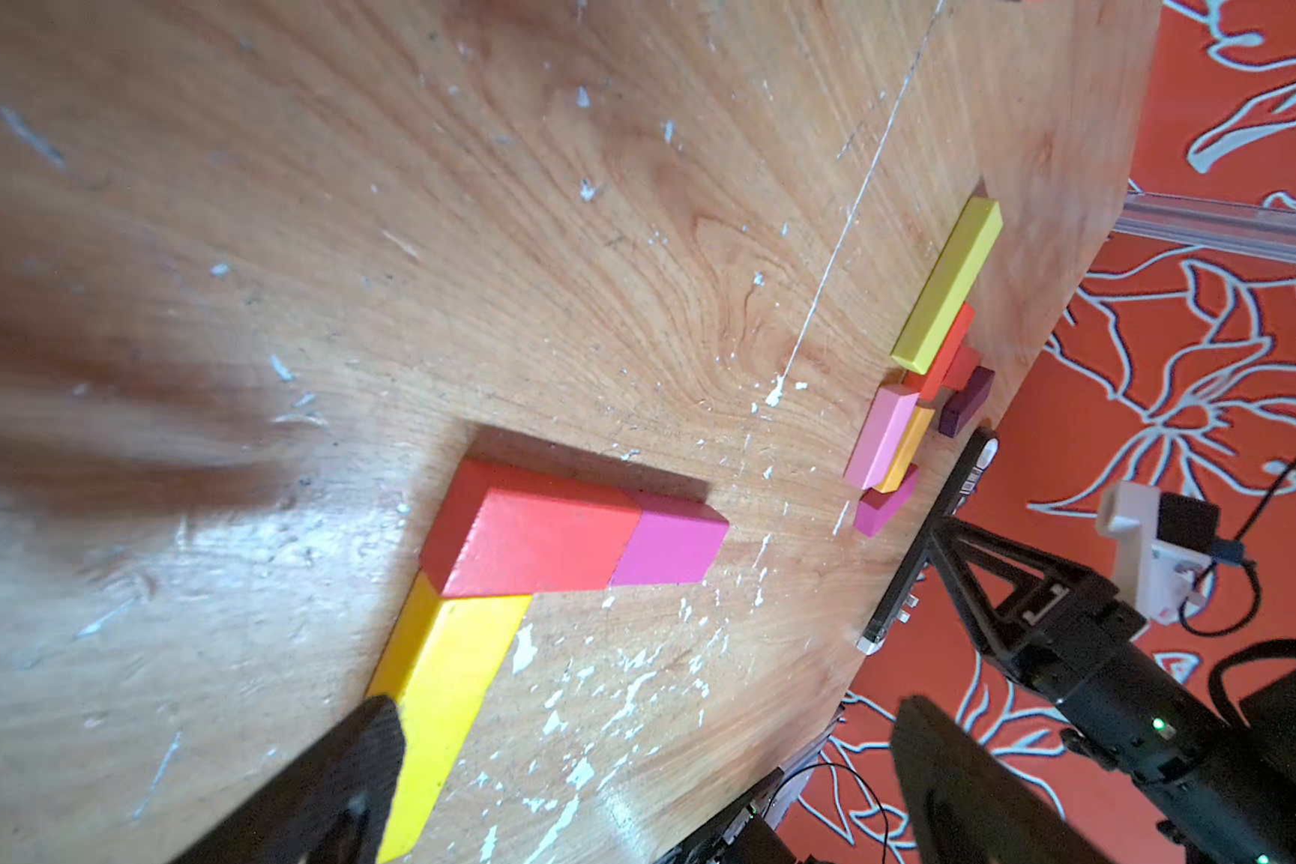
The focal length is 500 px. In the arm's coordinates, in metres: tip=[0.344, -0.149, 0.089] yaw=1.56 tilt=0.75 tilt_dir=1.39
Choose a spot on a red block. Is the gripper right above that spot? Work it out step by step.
Red block: pixel (528, 532)
Where the gripper would land: (496, 551)
Offset right in the image ~ 0.009 m
Offset up in the image ~ 0.000 m
Image right, in the arm's axes = (cos(yaw), sin(yaw)) = (cos(1.56), sin(1.56)) = (0.011, 1.000)
Image up, in the arm's axes = (-sin(yaw), cos(yaw)) = (-1.000, 0.011)
Move = offset right * image right + offset up * image up = 0.009 * (0.011, 1.000) + 0.000 * (-1.000, 0.011) = (0.000, 0.009) m
Target = tip + move = (0.344, -0.149) + (0.000, 0.009) = (0.344, -0.140) m
Length of the move = sqrt(0.000**2 + 0.009**2) = 0.009 m
Lined up (within 0.02 m)? 0.009 < 0.02, so yes
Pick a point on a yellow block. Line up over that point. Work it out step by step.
Yellow block: pixel (977, 226)
Where the gripper would land: (496, 551)
Offset right in the image ~ 0.289 m
Offset up in the image ~ 0.031 m
Image right, in the arm's axes = (cos(yaw), sin(yaw)) = (cos(1.56), sin(1.56)) = (0.011, 1.000)
Image up, in the arm's axes = (-sin(yaw), cos(yaw)) = (-1.000, 0.011)
Move = offset right * image right + offset up * image up = 0.289 * (0.011, 1.000) + 0.031 * (-1.000, 0.011) = (-0.028, 0.289) m
Target = tip + move = (0.344, -0.149) + (-0.028, 0.289) = (0.316, 0.140) m
Length of the move = sqrt((-0.028)**2 + 0.289**2) = 0.290 m
Lined up before the move (within 0.02 m)? 0.290 >= 0.02, so no
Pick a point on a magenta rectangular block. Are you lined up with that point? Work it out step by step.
Magenta rectangular block: pixel (893, 407)
Where the gripper would land: (496, 551)
Offset right in the image ~ 0.244 m
Offset up in the image ~ -0.056 m (measured in the arm's xy plane; from this camera angle, the point appears above the landing spot)
Image right, in the arm's axes = (cos(yaw), sin(yaw)) = (cos(1.56), sin(1.56)) = (0.011, 1.000)
Image up, in the arm's axes = (-sin(yaw), cos(yaw)) = (-1.000, 0.011)
Move = offset right * image right + offset up * image up = 0.244 * (0.011, 1.000) + (-0.056) * (-1.000, 0.011) = (0.059, 0.243) m
Target = tip + move = (0.344, -0.149) + (0.059, 0.243) = (0.403, 0.094) m
Length of the move = sqrt(0.059**2 + 0.243**2) = 0.250 m
Lined up (within 0.02 m)? 0.250 >= 0.02, so no
